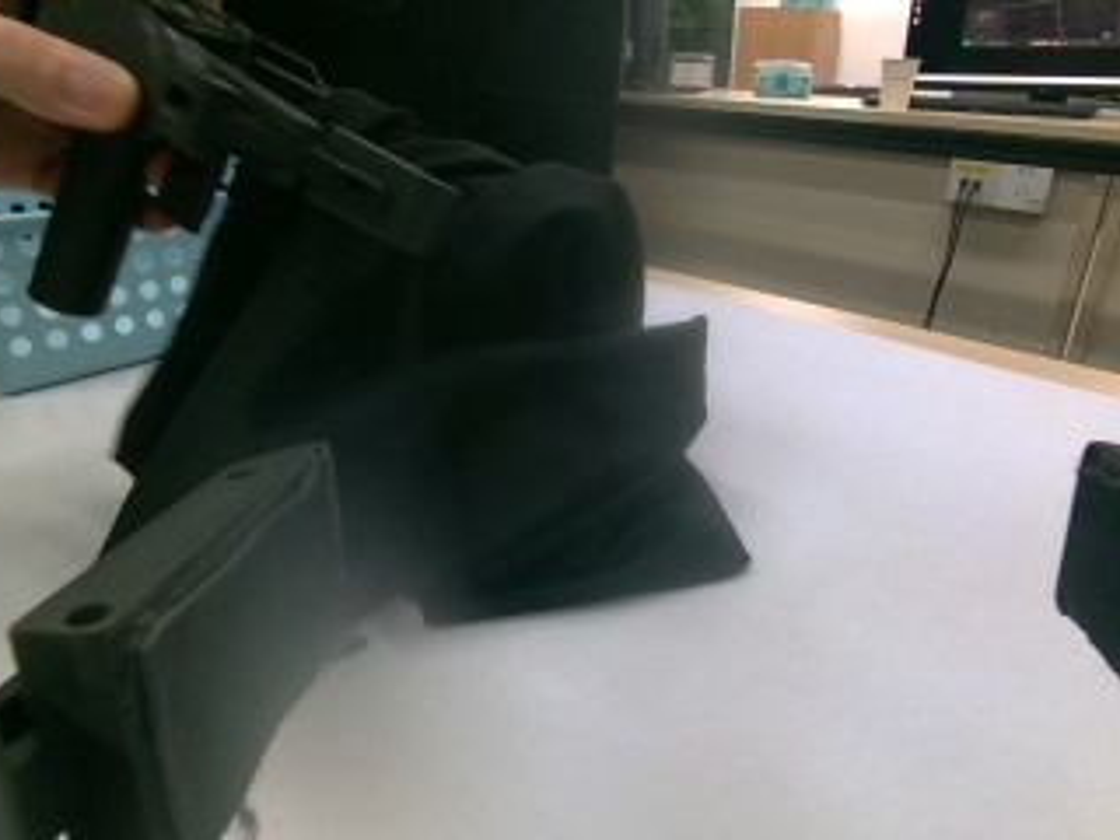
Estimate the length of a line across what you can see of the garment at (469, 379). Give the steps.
Real size ≈ 18.1 cm
Endpoints: (195, 307), (692, 438)
Apparent size = √((692 - 195)² + (438 - 307)²) = 514 px
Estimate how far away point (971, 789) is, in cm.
18.5
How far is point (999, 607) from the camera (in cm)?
24.5
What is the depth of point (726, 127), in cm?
160.1
